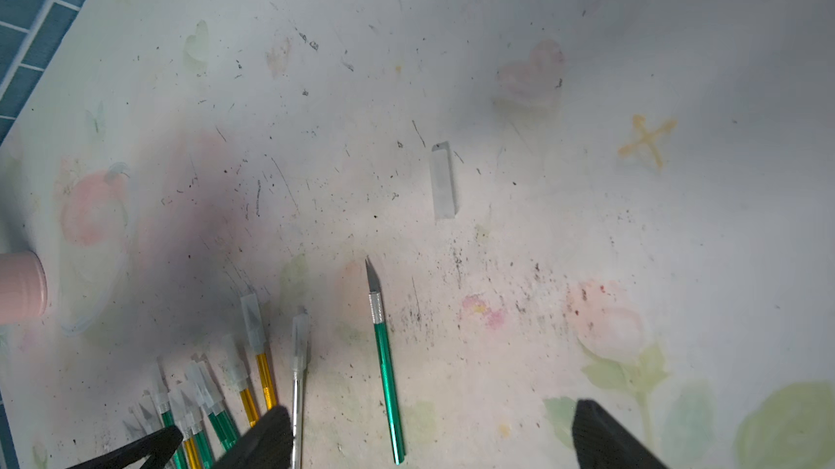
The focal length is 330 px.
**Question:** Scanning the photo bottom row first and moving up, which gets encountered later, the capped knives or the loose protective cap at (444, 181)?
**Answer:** the loose protective cap

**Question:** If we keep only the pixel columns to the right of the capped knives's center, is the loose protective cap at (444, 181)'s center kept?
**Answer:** yes

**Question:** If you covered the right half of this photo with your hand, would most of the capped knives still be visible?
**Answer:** yes

